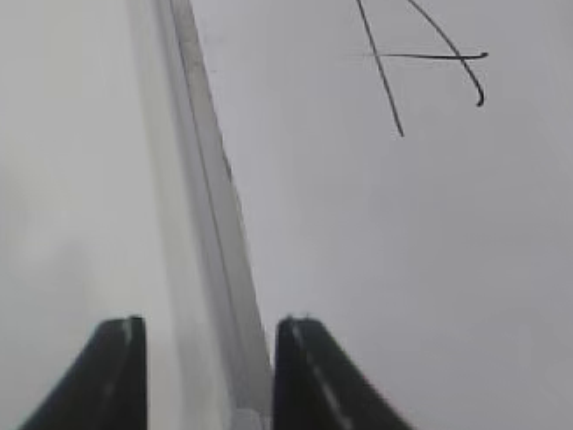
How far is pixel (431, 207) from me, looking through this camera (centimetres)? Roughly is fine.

39

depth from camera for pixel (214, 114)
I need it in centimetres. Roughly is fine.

41

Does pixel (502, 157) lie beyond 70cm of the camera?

No.

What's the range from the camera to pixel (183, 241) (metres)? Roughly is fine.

0.37

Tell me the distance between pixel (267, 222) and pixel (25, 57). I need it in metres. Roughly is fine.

0.16

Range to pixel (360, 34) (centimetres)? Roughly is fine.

45

